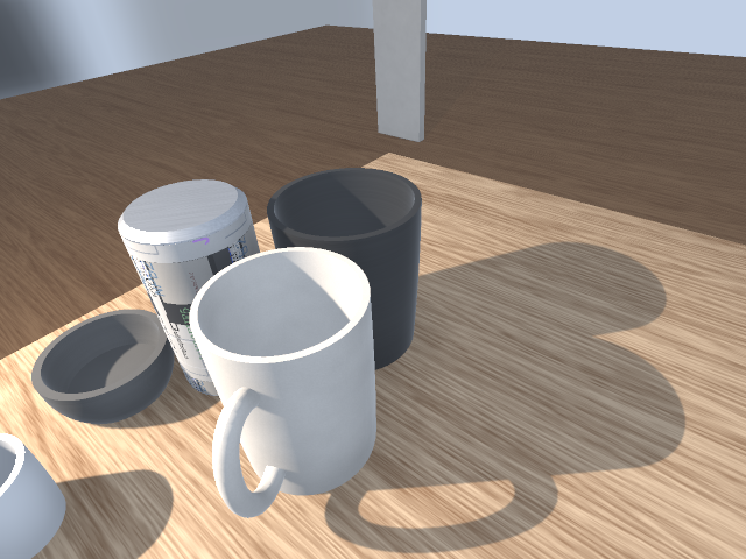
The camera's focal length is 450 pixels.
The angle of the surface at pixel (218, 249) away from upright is 0°.
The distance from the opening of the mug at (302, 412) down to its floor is 9.6 cm.
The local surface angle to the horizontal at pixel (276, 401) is 89°.
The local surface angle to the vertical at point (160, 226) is 89°.
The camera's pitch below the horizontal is 37°.
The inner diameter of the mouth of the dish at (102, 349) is 6.7 cm.
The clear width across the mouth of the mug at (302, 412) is 7.2 cm.
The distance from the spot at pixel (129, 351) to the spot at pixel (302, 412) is 18.6 cm.
